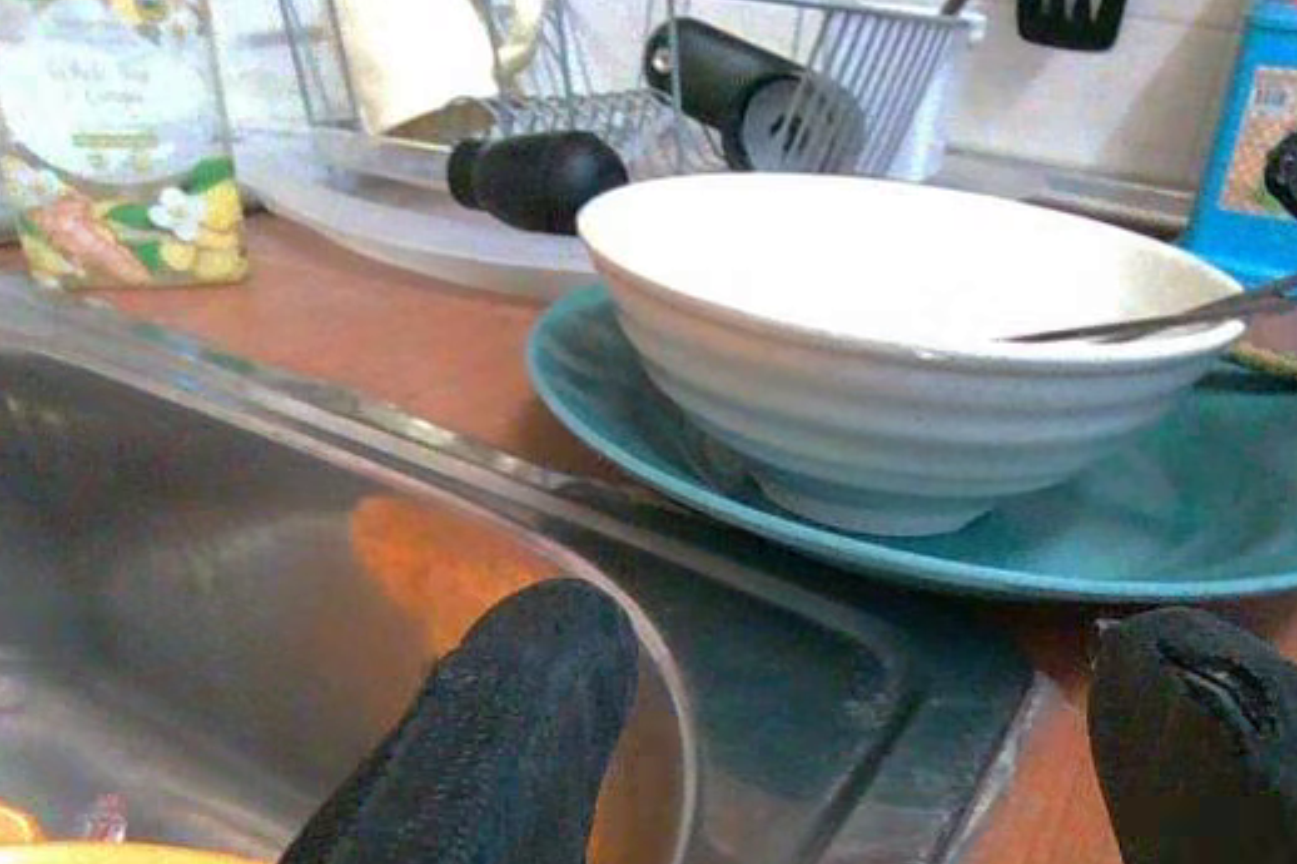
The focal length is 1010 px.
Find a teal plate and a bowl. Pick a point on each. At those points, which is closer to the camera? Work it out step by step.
Teal plate: at (1263, 492), depth ≈ 27.2 cm
Bowl: at (862, 437), depth ≈ 20.4 cm
Compare the depths: 20.4 < 27.2
Closer to the camera: bowl
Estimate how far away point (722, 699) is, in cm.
19.9
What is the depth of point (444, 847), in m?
0.061
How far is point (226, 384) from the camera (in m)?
0.302
